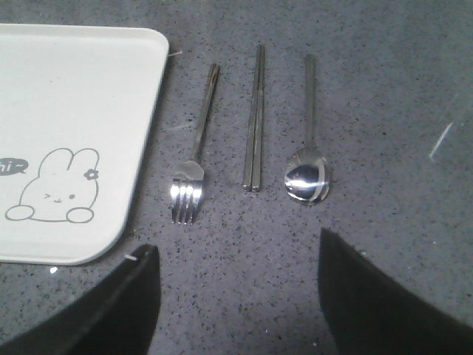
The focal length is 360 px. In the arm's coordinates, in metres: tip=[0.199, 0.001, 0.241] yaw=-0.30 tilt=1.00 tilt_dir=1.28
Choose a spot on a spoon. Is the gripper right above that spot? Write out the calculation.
Spoon: at (310, 148)
Spot straight below the gripper: (250, 352)
Error right in the picture: about 0.057 m
Error up in the picture: about 0.156 m
Picture right, in the arm's axes = (cos(yaw), sin(yaw)) = (cos(-0.30), sin(-0.30)) = (0.955, -0.296)
Picture up, in the arm's axes = (-sin(yaw), cos(yaw)) = (0.296, 0.955)
Move = error right * picture right + error up * picture up = 0.057 * (0.955, -0.296) + 0.156 * (0.296, 0.955) = (0.101, 0.132) m
Goal = tip + move = (0.199, 0.001) + (0.101, 0.132) = (0.300, 0.133) m
Length of the move = sqrt(0.101^2 + 0.132^2) = 0.166 m
Lined up (within 0.02 m)? 0.166 >= 0.02, so no
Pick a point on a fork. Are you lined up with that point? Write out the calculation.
Fork: at (194, 158)
Spot straight below the gripper: (250, 352)
Error right in the picture: about -0.041 m
Error up in the picture: about 0.147 m
Picture right, in the arm's axes = (cos(yaw), sin(yaw)) = (cos(-0.30), sin(-0.30)) = (0.955, -0.296)
Picture up, in the arm's axes = (-sin(yaw), cos(yaw)) = (0.296, 0.955)
Move = error right * picture right + error up * picture up = -0.041 * (0.955, -0.296) + 0.147 * (0.296, 0.955) = (0.004, 0.153) m
Goal = tip + move = (0.199, 0.001) + (0.004, 0.153) = (0.203, 0.154) m
Length of the move = sqrt(0.004^2 + 0.153^2) = 0.153 m
Lined up (within 0.02 m)? 0.153 >= 0.02, so no
